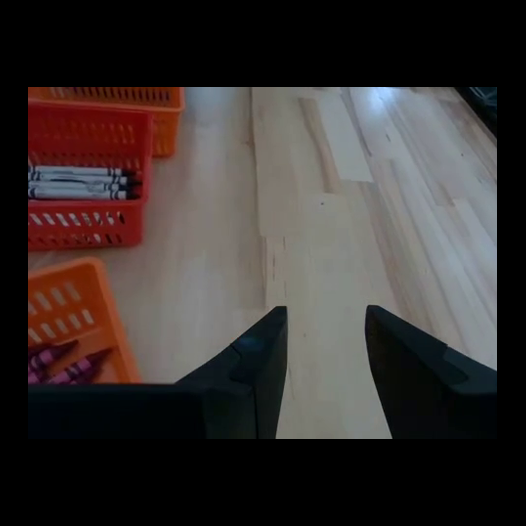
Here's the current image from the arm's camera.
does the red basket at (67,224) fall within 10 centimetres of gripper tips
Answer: no
